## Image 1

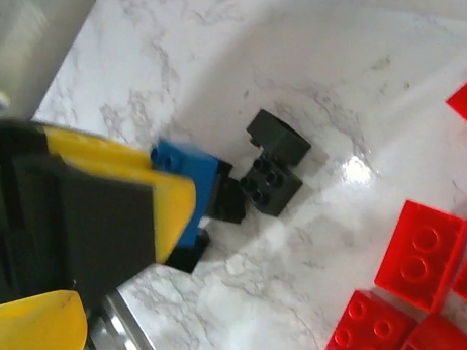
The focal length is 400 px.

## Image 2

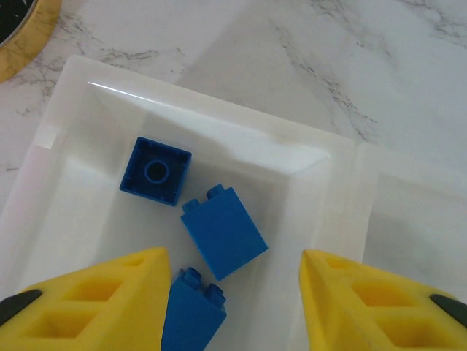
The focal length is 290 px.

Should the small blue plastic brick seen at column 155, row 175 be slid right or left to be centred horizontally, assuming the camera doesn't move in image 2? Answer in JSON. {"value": "right"}
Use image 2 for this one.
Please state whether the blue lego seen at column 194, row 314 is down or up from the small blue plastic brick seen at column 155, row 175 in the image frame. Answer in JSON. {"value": "down"}
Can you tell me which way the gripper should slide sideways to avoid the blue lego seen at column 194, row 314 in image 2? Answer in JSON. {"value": "right"}
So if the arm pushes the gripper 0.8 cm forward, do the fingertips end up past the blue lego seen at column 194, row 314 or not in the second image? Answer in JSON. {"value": false}
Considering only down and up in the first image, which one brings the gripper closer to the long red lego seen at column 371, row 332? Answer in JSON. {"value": "down"}
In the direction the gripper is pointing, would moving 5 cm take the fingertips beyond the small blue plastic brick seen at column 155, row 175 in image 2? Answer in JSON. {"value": false}
